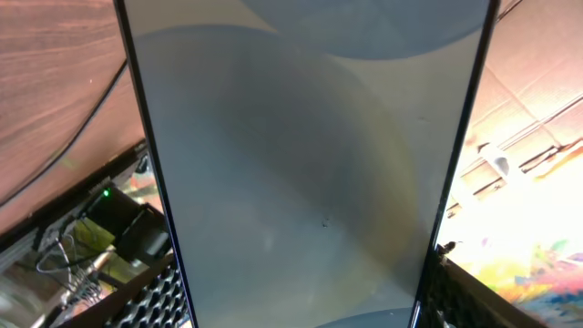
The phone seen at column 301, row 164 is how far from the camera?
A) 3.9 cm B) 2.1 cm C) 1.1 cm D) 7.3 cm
D) 7.3 cm
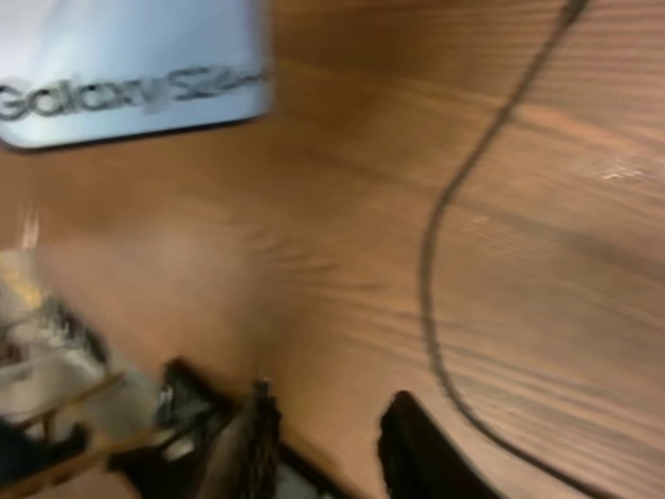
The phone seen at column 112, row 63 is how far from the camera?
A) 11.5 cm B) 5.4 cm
A) 11.5 cm
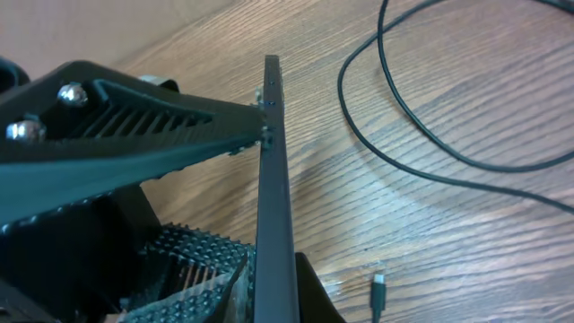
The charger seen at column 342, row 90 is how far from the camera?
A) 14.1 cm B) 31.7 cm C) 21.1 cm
B) 31.7 cm
